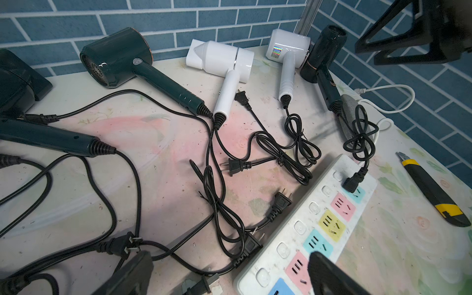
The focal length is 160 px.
Where does the power strip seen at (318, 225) sit, left or right, with respect to the gripper? Answer: right
Exercise: find the lateral displacement from the fingertips to the black plug seen at (351, 183). In centimetres, please. Leave out the unit. Count right as positive. Answer: 20.1
How far ahead of the fingertips, in the direction they point, is the power strip? In centimetres, please. Leave out the unit. Answer: 11.0
